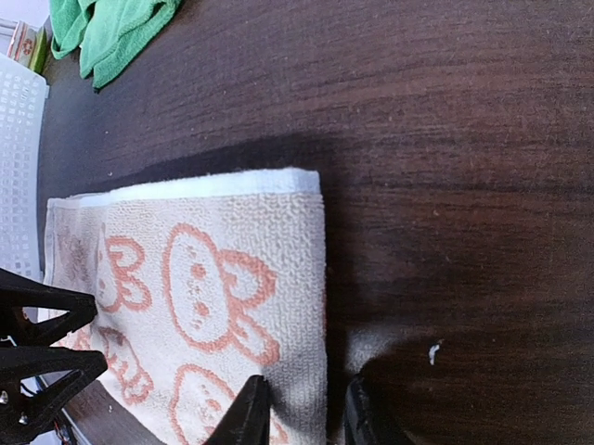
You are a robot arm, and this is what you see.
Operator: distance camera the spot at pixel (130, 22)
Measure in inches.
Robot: 6.0 inches
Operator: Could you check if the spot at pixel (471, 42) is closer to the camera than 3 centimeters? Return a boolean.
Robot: false
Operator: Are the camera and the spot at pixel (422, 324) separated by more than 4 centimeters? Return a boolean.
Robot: true
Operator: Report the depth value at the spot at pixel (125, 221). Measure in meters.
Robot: 0.128 meters
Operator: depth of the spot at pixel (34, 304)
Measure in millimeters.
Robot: 136 millimeters
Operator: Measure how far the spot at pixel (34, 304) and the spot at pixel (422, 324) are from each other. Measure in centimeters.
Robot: 20.3 centimeters
